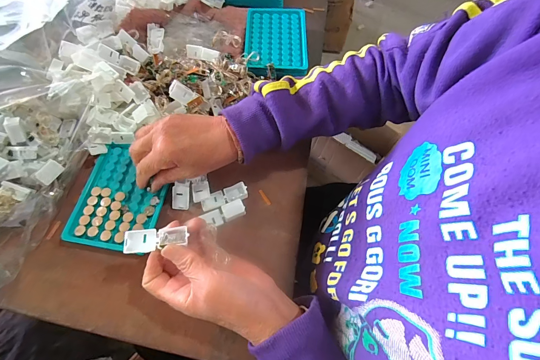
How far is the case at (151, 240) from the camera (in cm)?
26.6
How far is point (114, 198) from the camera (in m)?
0.339
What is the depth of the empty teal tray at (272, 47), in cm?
46.5
